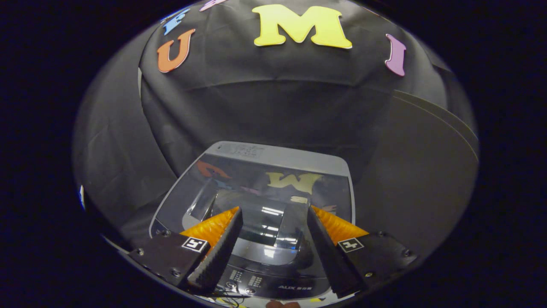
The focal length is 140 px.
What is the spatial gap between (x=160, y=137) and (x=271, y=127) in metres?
0.784

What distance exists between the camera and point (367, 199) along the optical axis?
2.094 ft

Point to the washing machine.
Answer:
[256,205]

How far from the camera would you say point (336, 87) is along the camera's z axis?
0.433m

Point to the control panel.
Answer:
[256, 280]

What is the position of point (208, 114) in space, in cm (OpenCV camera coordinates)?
(-34.9, -23.9, 60.3)

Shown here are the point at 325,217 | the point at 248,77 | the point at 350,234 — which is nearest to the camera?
the point at 350,234

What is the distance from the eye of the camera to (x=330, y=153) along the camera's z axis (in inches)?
25.83

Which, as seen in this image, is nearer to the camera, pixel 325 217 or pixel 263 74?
pixel 325 217

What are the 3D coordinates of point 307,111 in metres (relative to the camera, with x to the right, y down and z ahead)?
(0.125, -0.209, 0.531)

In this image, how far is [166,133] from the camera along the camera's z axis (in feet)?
2.264

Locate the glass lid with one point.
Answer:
[239, 179]

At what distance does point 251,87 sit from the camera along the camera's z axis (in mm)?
491

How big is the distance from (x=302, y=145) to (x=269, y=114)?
0.230m

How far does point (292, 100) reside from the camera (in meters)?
0.510

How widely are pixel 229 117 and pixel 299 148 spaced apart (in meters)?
0.378

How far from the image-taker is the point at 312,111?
20.80 inches

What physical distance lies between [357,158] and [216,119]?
0.758 m

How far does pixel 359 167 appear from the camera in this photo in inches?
26.64

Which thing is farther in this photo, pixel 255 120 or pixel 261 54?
pixel 255 120
